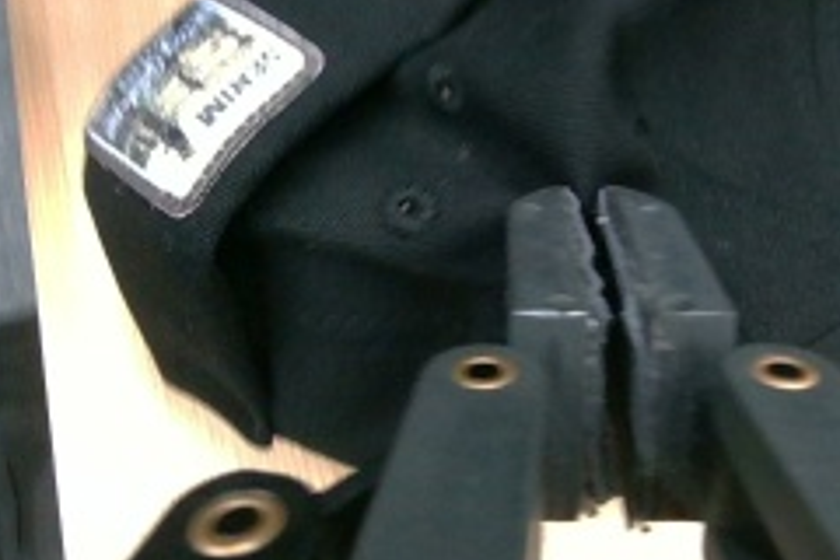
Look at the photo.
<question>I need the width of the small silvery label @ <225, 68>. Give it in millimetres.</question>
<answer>33 mm</answer>
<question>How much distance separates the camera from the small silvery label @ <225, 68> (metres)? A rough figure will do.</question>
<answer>0.12 m</answer>
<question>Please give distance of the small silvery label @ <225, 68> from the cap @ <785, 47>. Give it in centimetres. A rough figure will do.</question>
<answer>12 cm</answer>
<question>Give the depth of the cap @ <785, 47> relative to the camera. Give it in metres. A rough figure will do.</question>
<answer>0.17 m</answer>
